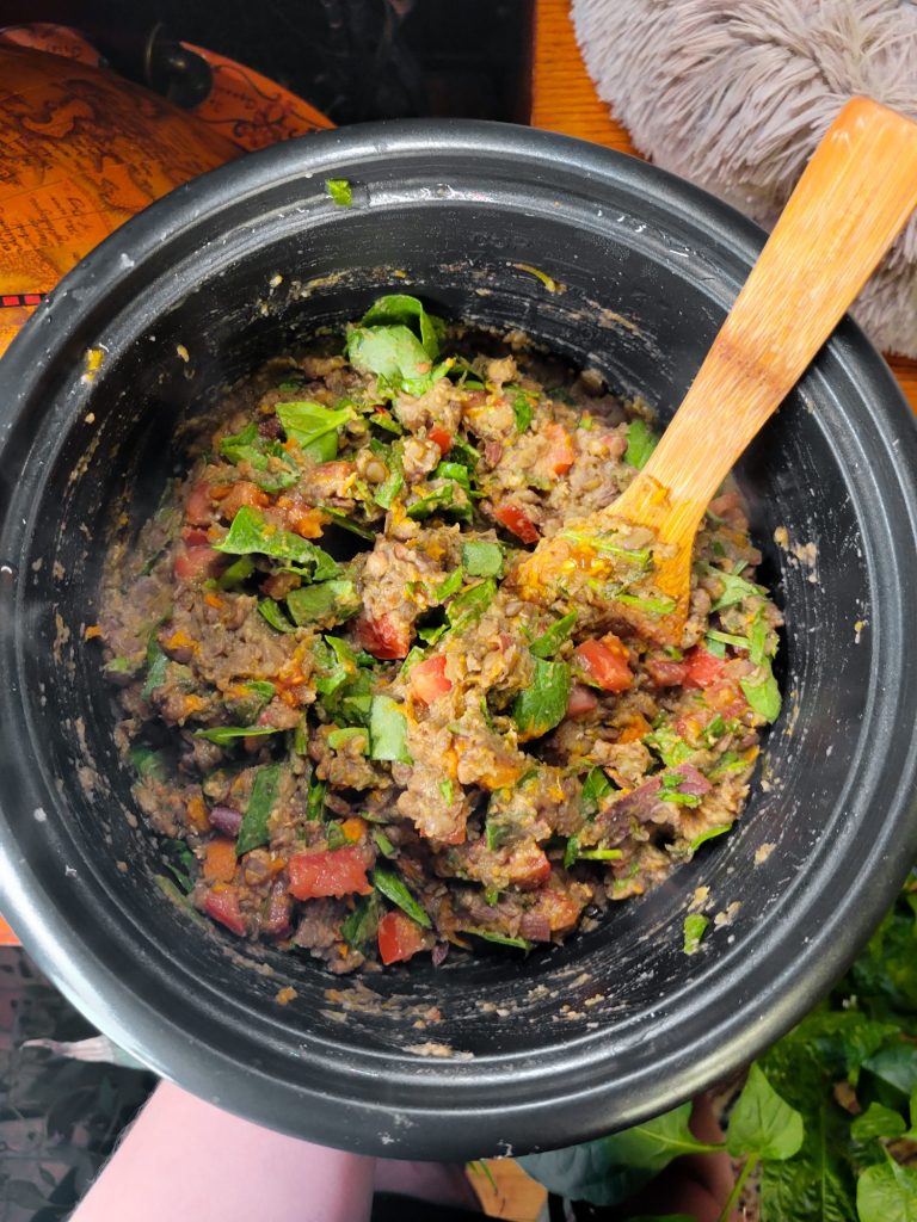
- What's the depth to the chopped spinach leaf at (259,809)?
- roughly 47.0 centimeters
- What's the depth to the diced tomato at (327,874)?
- roughly 46.5 centimeters
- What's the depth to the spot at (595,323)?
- roughly 49.1 centimeters
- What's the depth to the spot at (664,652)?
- roughly 48.3 centimeters
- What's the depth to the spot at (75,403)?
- roughly 44.0 centimeters
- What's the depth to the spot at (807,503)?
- roughly 46.8 centimeters
